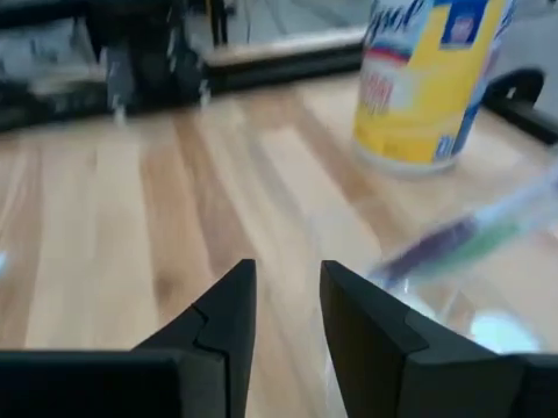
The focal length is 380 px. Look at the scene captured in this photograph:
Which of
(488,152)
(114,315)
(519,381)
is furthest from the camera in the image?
(488,152)

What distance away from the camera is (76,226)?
317 millimetres

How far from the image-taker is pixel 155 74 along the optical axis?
453mm

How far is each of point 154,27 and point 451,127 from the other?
1.103ft

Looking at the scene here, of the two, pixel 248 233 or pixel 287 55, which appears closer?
pixel 248 233

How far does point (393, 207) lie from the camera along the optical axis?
335 mm

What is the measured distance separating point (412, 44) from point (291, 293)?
20.6 centimetres

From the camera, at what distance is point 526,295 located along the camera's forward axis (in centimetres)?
26.7

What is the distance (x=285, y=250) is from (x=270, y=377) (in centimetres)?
10.2

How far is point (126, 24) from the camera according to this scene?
1.361 feet

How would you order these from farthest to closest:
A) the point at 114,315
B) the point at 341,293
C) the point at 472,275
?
the point at 472,275 → the point at 114,315 → the point at 341,293

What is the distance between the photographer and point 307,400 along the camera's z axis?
0.700ft

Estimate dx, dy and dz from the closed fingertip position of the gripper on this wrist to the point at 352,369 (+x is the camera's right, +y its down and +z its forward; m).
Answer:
(0.013, 0.015, -0.029)

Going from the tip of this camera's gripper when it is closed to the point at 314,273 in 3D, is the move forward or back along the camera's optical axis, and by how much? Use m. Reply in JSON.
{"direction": "forward", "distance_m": 0.171}

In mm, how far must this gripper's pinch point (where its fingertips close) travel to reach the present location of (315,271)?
176

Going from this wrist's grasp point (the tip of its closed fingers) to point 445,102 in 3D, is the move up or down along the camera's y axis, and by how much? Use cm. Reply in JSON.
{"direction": "up", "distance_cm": 10.5}

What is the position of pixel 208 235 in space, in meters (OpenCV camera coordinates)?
(-0.059, 0.022, 0.310)

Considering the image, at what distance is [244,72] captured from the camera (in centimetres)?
52.0

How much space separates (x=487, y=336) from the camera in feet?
0.447

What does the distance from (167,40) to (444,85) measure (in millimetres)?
314

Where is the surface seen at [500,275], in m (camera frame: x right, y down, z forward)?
(0.158, 0.048, 0.280)

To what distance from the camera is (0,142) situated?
1.380 feet

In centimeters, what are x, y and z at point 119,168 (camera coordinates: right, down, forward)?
(-16.6, -4.2, 38.0)

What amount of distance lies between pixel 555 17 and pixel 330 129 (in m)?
4.092

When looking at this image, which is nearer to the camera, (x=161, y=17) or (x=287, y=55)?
(x=161, y=17)

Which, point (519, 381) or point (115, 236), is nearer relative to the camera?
point (519, 381)

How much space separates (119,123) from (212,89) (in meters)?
0.125
